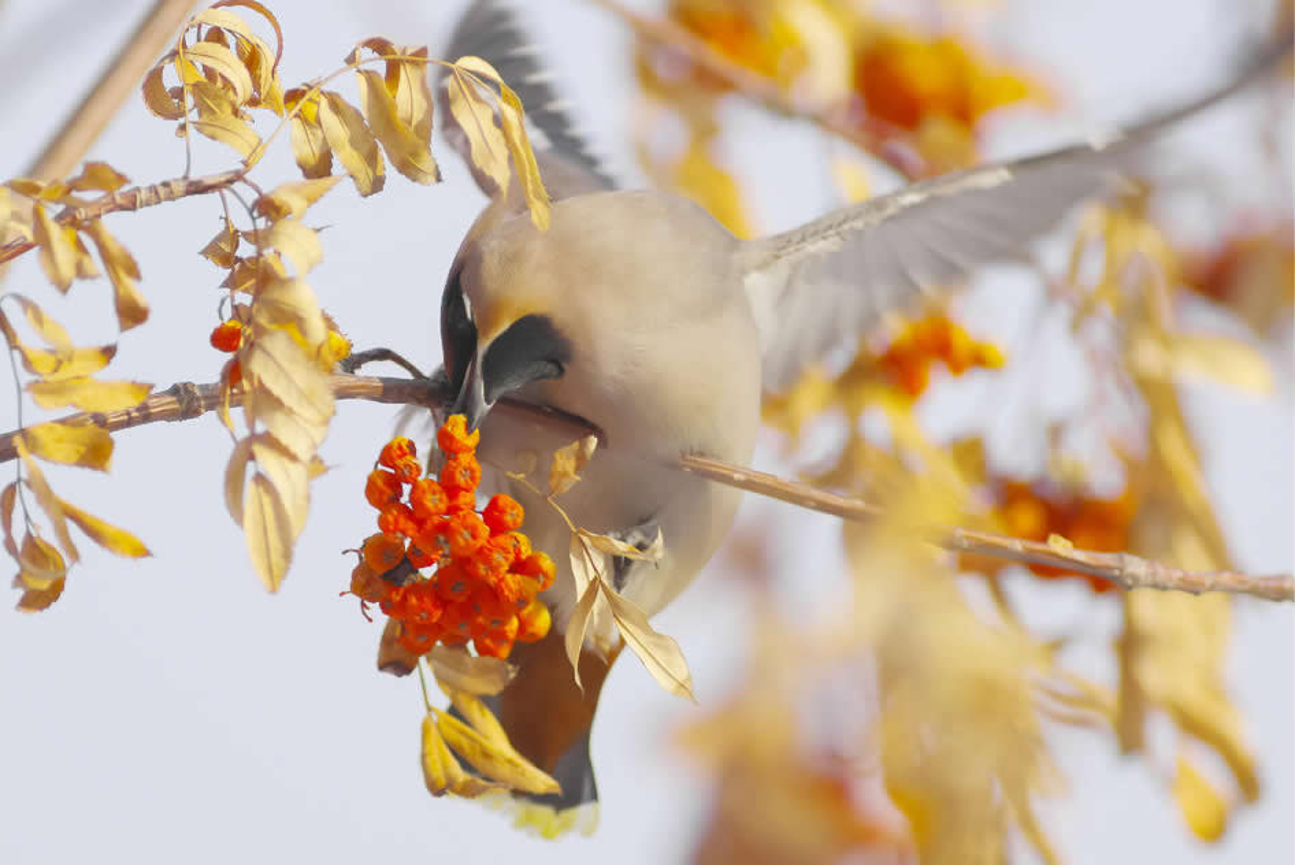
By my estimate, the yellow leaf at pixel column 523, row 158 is 15.4 inches from the camera.
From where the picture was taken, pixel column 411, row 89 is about 15.7 inches away.
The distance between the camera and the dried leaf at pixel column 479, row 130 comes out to 15.6 inches.
